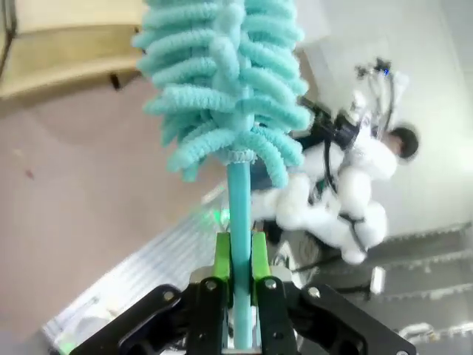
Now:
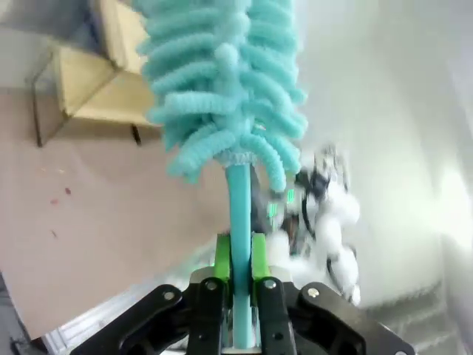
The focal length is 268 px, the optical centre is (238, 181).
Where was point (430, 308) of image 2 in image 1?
[458, 249]
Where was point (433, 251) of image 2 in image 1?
[467, 188]
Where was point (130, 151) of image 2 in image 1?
[108, 101]
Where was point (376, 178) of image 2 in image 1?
[414, 101]
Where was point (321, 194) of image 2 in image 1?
[347, 142]
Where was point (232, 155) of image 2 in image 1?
moved
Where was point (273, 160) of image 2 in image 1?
moved
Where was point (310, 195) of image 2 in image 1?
[336, 141]
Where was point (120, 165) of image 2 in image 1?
[95, 121]
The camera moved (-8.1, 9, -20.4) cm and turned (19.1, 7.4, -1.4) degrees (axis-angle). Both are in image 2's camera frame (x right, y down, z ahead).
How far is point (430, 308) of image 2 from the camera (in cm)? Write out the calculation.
In image 1: (458, 249)
Lens distortion: too large to triangulate
Depth by eye ≈ 277.7 cm
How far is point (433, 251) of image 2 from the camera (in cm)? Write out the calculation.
In image 1: (467, 188)
Lens distortion: too large to triangulate
Depth by eye ≈ 316.2 cm
